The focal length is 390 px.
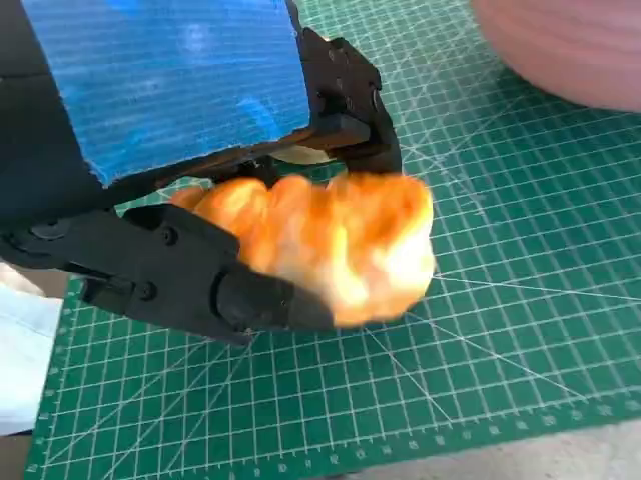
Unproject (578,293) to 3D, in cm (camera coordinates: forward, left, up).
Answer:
(16.0, -10.7, -2.1)

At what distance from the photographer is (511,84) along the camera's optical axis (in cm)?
23.1

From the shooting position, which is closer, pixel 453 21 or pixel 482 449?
pixel 482 449

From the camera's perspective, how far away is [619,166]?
190 mm

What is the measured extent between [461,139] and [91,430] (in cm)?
22.4

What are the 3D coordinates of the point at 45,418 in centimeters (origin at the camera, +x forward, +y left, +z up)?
(16.5, 11.6, -7.5)

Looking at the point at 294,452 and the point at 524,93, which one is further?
the point at 524,93

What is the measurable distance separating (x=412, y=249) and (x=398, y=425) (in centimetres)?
6.7

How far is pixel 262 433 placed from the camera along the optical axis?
15.0 cm

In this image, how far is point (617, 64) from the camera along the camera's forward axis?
0.513 ft

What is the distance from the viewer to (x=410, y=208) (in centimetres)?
13.2

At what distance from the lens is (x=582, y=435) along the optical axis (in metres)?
0.134

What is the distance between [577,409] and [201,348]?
148 millimetres

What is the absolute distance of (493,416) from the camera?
14.1 centimetres

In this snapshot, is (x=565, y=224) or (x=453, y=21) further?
(x=453, y=21)

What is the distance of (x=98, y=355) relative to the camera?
0.580 ft

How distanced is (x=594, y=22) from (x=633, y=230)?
0.089 meters
